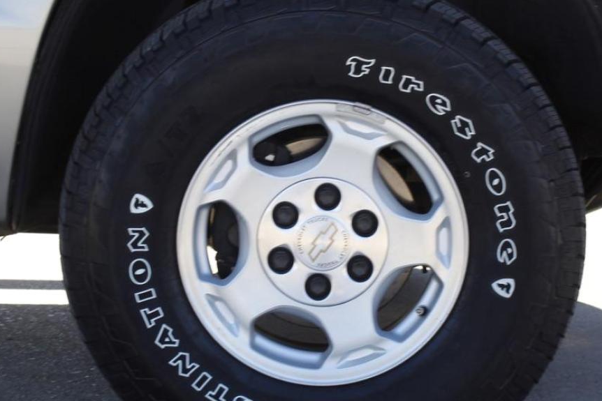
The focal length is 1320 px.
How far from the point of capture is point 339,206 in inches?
102

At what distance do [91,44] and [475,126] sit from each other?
2.78ft

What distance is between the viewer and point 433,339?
259cm

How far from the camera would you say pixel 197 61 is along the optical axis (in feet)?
8.19

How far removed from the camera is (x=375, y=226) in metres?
2.59

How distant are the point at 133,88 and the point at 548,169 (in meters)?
0.81

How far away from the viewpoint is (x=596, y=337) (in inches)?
145

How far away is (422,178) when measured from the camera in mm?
2604

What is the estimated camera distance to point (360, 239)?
2.59 m

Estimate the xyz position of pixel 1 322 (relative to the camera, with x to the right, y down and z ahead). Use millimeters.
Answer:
(-851, 348, 3760)

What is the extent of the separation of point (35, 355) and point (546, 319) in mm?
1495

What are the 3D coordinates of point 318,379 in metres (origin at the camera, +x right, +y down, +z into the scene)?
(0.04, 0.35, 2.61)

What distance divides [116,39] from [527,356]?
111 cm

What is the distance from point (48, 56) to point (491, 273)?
3.14ft

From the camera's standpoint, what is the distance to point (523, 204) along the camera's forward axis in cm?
252

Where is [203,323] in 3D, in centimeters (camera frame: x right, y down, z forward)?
(-19, 24, 259)

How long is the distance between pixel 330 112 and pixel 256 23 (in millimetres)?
225

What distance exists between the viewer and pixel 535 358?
8.41 ft
